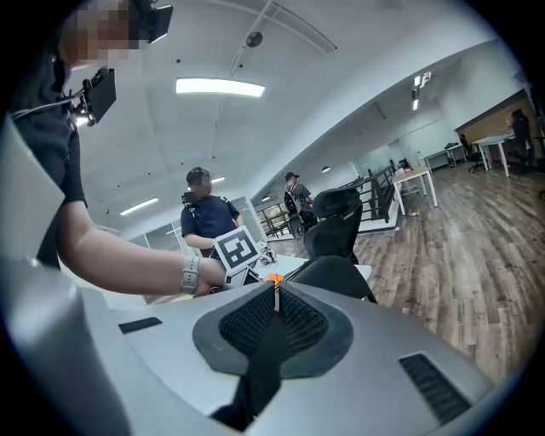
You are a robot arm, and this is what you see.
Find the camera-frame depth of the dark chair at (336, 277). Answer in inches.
11.5 inches.

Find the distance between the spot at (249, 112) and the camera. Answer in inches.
105.9 inches.

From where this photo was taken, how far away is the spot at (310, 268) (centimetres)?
28.8 centimetres.

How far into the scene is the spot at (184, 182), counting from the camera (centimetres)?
422.1 centimetres.

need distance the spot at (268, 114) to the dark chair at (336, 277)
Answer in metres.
3.982 metres.

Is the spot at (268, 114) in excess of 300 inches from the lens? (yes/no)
No.

